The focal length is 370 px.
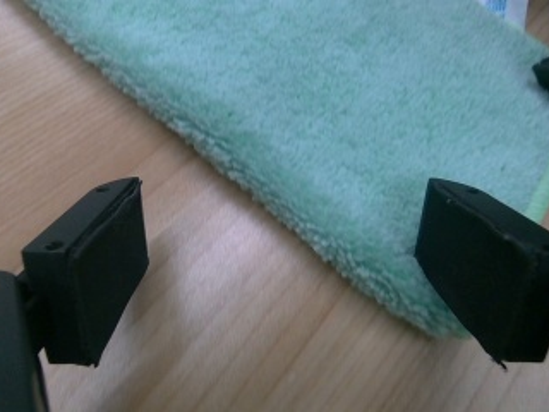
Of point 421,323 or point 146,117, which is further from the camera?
point 146,117

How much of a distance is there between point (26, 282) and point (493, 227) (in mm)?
88

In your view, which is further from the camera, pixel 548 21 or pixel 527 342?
pixel 548 21

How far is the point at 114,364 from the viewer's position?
94 millimetres

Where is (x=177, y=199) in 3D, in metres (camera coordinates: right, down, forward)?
(-0.031, -0.002, 0.116)

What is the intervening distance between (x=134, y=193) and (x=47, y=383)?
5.4 cm

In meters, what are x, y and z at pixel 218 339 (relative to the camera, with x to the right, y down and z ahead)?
(-0.015, 0.036, 0.099)

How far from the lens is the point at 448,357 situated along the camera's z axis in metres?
0.10

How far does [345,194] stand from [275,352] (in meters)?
0.05

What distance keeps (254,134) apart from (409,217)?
4.9cm

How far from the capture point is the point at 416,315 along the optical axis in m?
0.10

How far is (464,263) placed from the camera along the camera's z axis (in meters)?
0.08

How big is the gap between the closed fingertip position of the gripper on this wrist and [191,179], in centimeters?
3.6

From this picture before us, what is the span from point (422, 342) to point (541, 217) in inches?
2.04

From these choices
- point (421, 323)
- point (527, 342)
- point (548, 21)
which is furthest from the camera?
point (548, 21)

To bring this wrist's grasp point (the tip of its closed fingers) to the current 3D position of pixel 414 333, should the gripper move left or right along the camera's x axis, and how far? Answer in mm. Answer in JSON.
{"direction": "right", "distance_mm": 32}

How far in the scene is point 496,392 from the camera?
0.324ft

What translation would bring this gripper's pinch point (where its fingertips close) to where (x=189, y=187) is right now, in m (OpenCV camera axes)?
(-0.033, -0.012, 0.005)

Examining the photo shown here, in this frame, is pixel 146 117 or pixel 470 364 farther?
pixel 146 117

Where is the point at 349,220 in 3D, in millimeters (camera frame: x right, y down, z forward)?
(20, 4, 100)

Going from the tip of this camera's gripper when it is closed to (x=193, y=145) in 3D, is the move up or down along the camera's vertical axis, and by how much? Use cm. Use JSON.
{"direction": "up", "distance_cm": 2.6}

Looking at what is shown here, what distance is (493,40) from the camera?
14.5 cm

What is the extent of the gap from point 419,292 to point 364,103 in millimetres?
62

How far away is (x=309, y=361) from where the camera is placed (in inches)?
3.88

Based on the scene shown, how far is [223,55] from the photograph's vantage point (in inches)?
4.87

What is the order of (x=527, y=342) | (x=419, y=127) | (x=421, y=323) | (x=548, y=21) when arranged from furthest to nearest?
(x=548, y=21)
(x=419, y=127)
(x=421, y=323)
(x=527, y=342)

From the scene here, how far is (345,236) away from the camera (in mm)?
98
